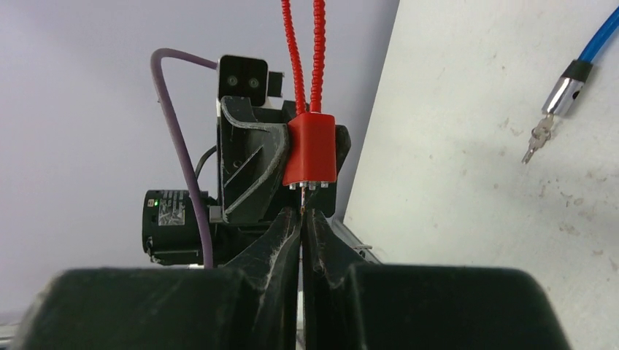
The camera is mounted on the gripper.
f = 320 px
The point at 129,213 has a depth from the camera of 671 millimeters.
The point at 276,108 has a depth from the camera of 282 millimeters.
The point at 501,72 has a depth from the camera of 445 millimeters.
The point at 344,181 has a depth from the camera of 822 millimeters.
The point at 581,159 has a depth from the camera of 347 millimeters.
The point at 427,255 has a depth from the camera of 543 millimeters.
